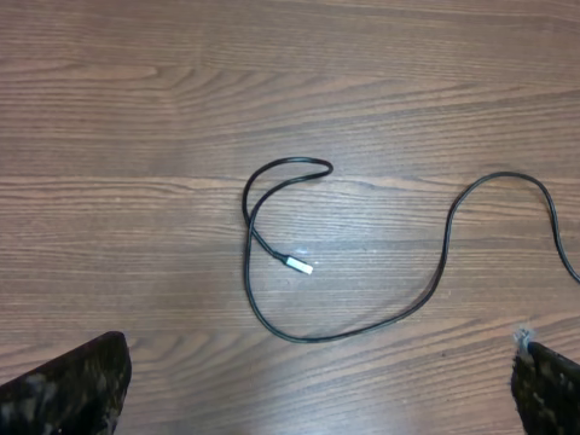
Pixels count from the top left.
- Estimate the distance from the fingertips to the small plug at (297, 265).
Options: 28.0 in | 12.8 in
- 12.8 in
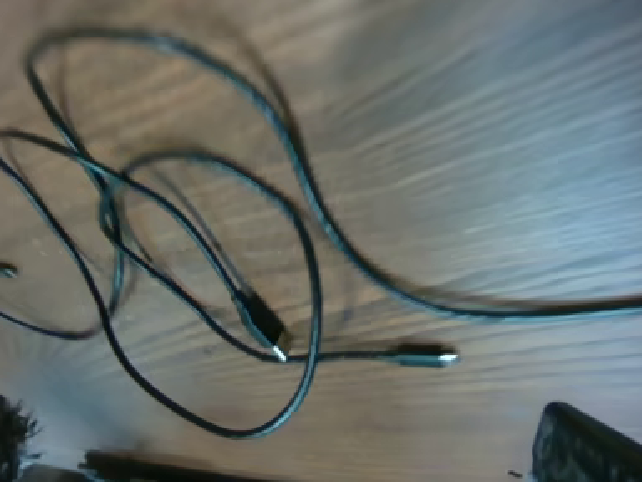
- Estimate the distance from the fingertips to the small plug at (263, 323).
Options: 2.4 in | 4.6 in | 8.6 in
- 8.6 in
